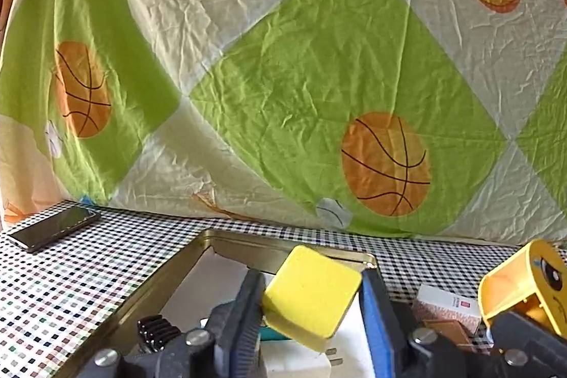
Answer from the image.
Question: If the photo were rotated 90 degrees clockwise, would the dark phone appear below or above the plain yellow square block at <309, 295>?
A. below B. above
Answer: B

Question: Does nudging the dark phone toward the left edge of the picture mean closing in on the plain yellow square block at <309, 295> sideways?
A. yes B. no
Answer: B

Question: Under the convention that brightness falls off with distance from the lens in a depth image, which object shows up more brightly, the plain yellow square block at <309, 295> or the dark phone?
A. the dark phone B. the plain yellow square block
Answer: B

